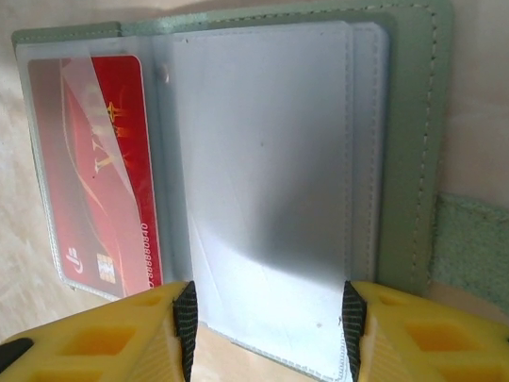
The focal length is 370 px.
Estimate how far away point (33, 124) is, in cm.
14.6
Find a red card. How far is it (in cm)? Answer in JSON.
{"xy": [90, 101], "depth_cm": 12.1}
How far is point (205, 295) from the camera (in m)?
0.123
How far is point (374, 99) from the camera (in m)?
0.080
